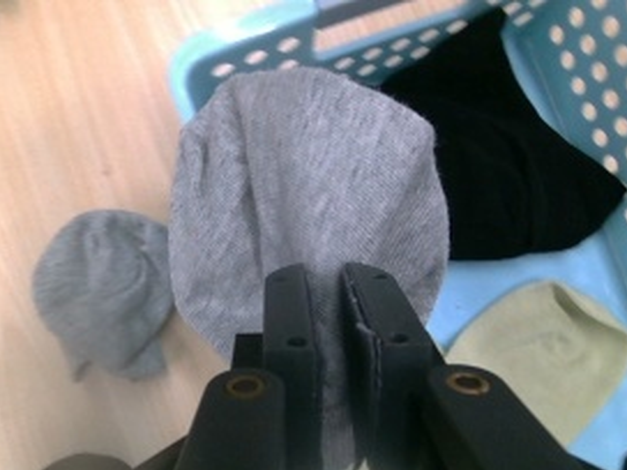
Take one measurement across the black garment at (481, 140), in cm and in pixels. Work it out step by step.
Actual size ~ 12.3 cm
Opposite edges: (426, 59), (556, 249)
Size in pixels = sqrt((556 - 426)**2 + (249 - 59)**2) = 230 px
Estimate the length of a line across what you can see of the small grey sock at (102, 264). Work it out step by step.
Actual size ~ 7.2 cm
Opposite edges: (102, 210), (102, 365)
Size in pixels = 365 - 210 = 155 px
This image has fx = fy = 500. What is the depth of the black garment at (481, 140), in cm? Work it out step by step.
Depth = focal length * actual size / size in pixels = 500 * 12.3 / 230 = 26.7 cm
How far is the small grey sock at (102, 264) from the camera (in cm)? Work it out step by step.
Depth = focal length * actual size / size in pixels = 500 * 7.2 / 155 = 23.2 cm
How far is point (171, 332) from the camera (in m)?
0.270
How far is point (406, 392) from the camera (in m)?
0.073
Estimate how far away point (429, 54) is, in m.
0.262
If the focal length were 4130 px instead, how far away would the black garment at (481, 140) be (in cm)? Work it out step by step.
Depth = focal length * actual size / size in pixels = 4130 * 12.3 / 230 = 220.9 cm
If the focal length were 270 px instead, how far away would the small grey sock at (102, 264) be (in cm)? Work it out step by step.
Depth = focal length * actual size / size in pixels = 270 * 7.2 / 155 = 12.5 cm
